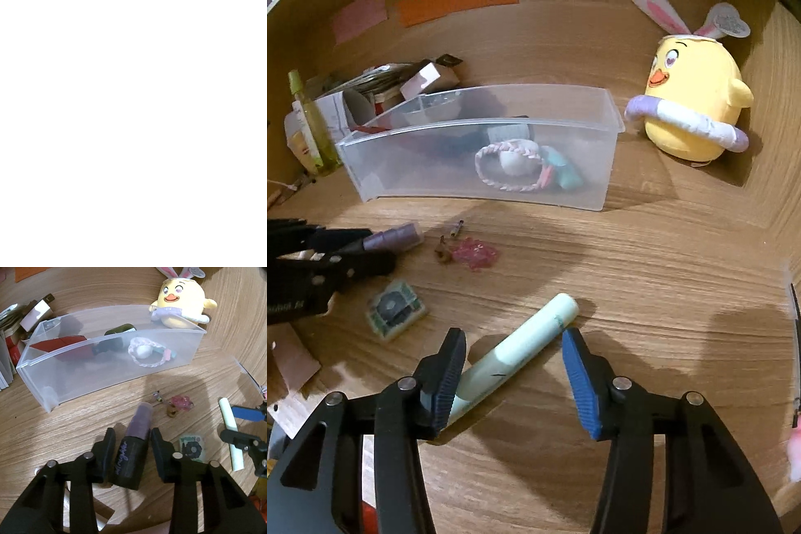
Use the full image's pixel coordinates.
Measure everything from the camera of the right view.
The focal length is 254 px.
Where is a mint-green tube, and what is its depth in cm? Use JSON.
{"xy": [517, 349], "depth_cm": 11.2}
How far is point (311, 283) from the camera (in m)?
0.10
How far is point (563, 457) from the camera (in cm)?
9.1
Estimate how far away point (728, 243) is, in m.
0.16
